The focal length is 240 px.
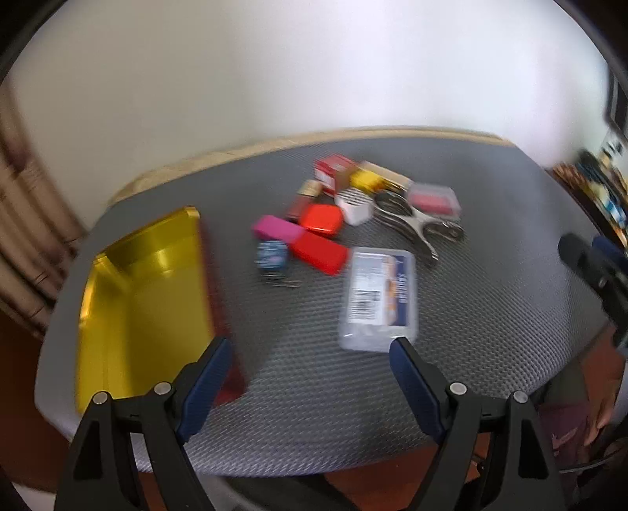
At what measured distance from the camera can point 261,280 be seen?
26.2 centimetres

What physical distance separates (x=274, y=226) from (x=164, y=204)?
0.28 m

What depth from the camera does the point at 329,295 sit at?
24.2 cm

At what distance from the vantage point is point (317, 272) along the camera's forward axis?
0.26m

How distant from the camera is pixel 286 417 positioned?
0.17 metres

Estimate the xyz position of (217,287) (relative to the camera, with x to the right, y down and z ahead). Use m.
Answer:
(-0.107, 0.021, 0.262)

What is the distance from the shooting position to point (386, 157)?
0.40 meters

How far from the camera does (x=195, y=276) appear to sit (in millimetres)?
277

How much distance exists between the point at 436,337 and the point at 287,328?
143mm

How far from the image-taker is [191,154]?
0.50 meters

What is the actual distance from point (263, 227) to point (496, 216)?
347 mm

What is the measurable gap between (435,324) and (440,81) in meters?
0.60

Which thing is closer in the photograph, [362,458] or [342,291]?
[362,458]

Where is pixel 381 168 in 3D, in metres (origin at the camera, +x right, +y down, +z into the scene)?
(0.106, -0.151, 0.330)

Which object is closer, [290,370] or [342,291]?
[290,370]

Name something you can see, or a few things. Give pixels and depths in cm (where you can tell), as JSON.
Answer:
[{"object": "clear plastic case", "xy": [379, 299]}, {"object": "red tin", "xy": [137, 307], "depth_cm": 25.9}]

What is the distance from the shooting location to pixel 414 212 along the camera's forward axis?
26.7cm

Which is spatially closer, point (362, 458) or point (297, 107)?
point (362, 458)
